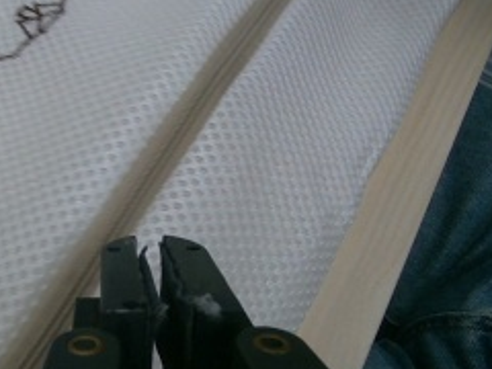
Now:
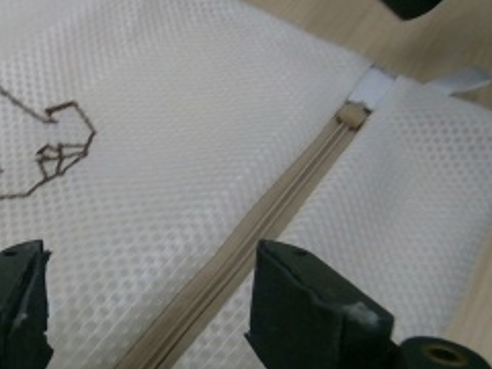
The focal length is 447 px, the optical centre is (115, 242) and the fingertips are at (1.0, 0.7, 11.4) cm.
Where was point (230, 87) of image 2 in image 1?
out of view
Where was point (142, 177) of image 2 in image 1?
[120, 24]
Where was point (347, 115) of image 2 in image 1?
out of view
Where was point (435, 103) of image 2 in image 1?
out of view
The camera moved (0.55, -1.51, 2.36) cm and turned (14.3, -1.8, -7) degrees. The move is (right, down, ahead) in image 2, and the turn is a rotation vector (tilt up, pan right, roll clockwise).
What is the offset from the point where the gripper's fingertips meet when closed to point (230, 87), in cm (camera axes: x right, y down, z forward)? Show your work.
In image 1: out of view, so can't triangulate
Depth ~ 20.9 cm
Right of the camera = (x - centre x) * depth / focal length = (230 - 115) * 20.9 / 447 = 5.4 cm
Down from the camera = (y - centre y) * depth / focal length = (87 - 242) * 20.9 / 447 = -7.2 cm
From the fingertips = (right, down, depth) - fingertips = (5.4, -7.2, 20.9) - (1.0, 0.7, 11.4) = (4.4, -7.9, 9.5) cm
Between the fingers? no
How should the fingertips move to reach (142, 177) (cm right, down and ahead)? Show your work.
In image 1: (120, 24)
Lens distortion: small
With the camera's turn undone = (120, 24) rotated by (-14.3, 1.8, 7) degrees = (151, 152)
Disparity in y = 152 - 177 = -25 px
Pixels from centre = 152 - 242 = -90 px
Depth = (focal length * move down - pixels from centre * move ahead) / disparity = (447 * (-1.51) - (-90) * 2.36) / (-25) = (-674.97 - (-212.4)) / (-25) = -462.57 / (-25) = 18.5 cm
Right of the camera = (x - centre x) * depth / focal length = (142 - 115) * 18.5 / 447 = 1.1 cm
Down from the camera = (y - centre y) * depth / focal length = (177 - 242) * 18.5 / 447 = -2.7 cm
From the fingertips = (right, down, depth) - fingertips = (1.1, -2.7, 18.5) - (1.0, 0.7, 11.4) = (0.1, -3.4, 7.1) cm
Between the fingers? no
